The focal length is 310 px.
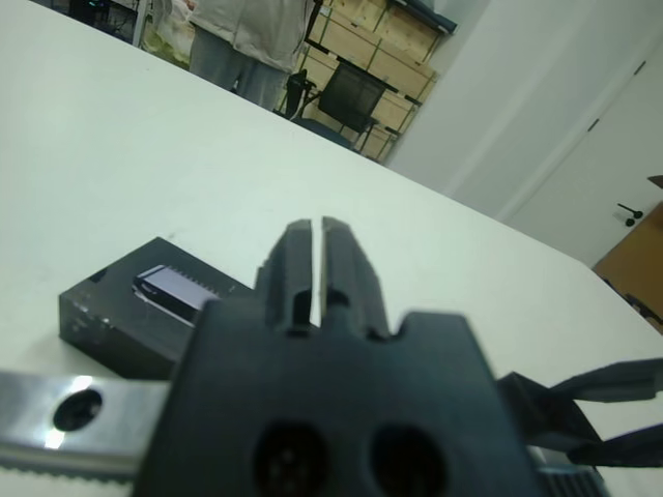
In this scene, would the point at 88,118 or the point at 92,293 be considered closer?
the point at 92,293

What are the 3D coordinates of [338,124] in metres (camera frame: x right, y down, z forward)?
(0.153, -0.785, 1.905)

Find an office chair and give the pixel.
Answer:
(351, 95)

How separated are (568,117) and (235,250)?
2423mm

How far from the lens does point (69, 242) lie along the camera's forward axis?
0.153m

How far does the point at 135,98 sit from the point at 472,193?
2.200 metres

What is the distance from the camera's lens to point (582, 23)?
1.620 meters

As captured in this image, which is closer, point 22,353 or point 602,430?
point 22,353

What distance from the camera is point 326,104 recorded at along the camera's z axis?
1811 millimetres

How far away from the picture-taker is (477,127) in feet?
6.314

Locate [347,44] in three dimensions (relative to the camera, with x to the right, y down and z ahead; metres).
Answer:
(0.195, -1.195, 1.764)

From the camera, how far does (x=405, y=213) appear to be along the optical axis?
0.433m

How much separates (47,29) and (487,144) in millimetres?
2184

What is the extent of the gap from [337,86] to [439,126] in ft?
2.319

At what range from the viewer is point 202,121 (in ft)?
1.218

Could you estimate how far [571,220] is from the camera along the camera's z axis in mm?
1734

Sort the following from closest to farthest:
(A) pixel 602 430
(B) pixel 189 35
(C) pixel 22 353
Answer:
(C) pixel 22 353 → (A) pixel 602 430 → (B) pixel 189 35

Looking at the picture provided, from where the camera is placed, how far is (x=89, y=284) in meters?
0.111
